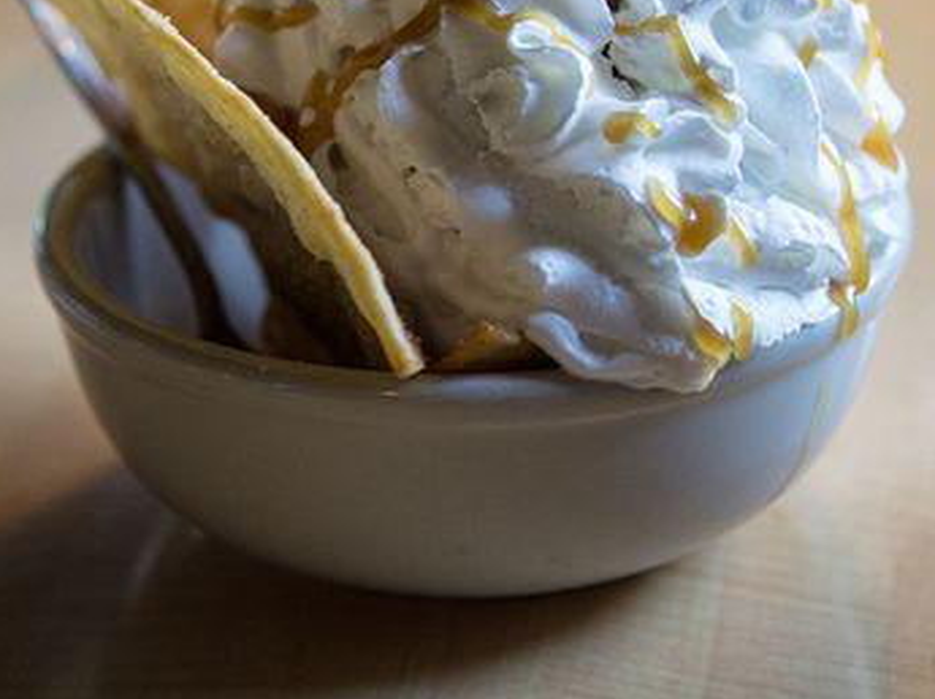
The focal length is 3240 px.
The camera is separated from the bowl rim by 47.1 cm.
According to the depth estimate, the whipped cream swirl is 47.7 cm from the camera.
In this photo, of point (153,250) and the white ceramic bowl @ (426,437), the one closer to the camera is the white ceramic bowl @ (426,437).
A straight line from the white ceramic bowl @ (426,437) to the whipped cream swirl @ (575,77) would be 5.7 cm long.
